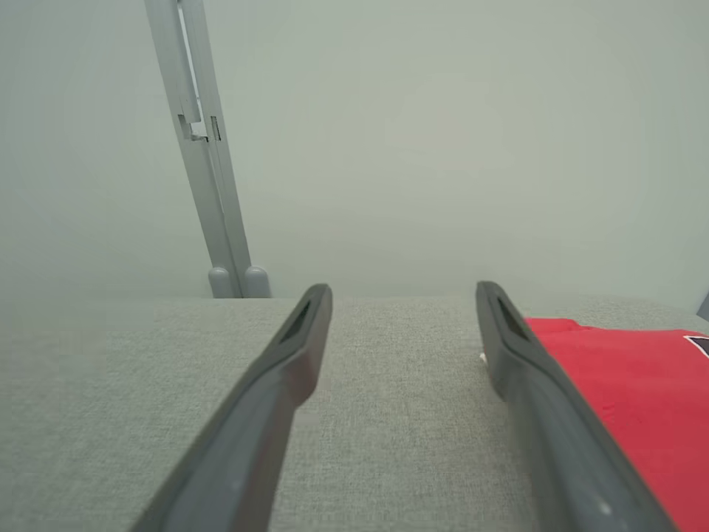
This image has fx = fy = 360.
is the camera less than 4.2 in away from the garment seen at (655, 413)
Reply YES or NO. NO
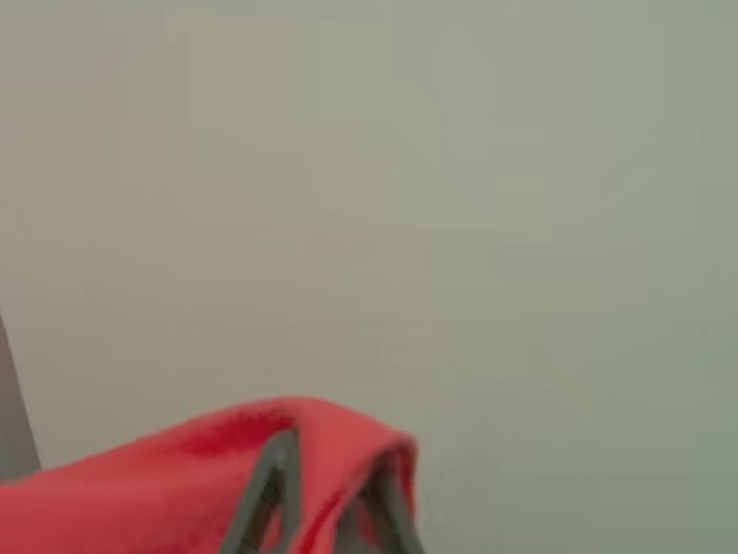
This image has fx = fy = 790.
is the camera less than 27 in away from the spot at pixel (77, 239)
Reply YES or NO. YES
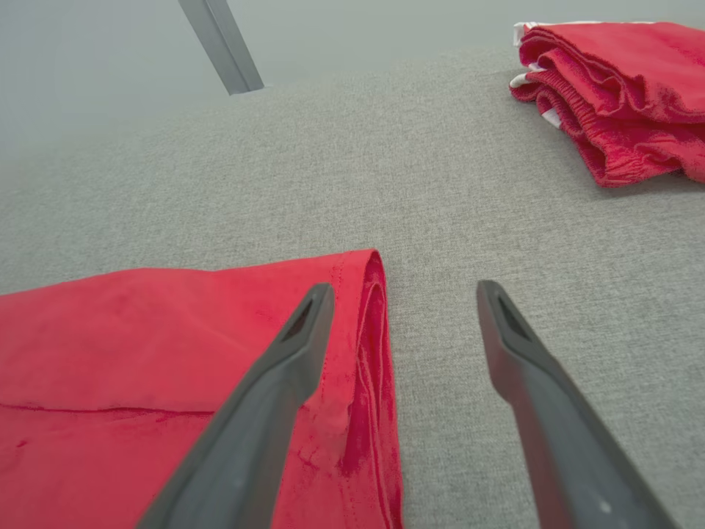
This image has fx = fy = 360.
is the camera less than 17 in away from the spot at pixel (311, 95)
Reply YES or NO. YES
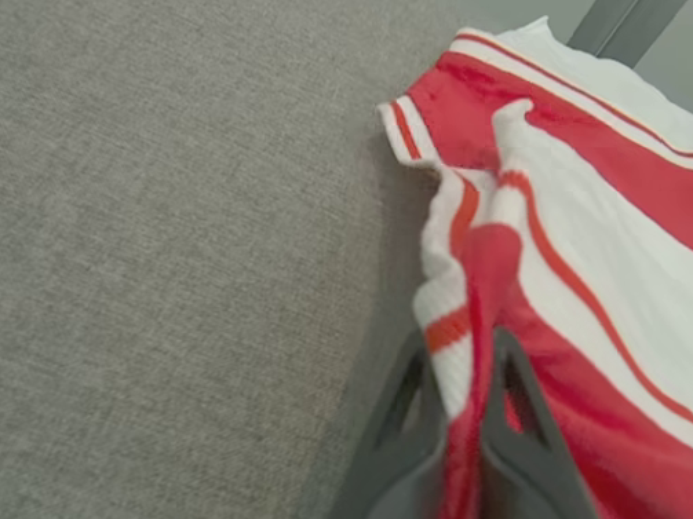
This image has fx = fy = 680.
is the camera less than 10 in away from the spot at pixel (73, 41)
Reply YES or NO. YES
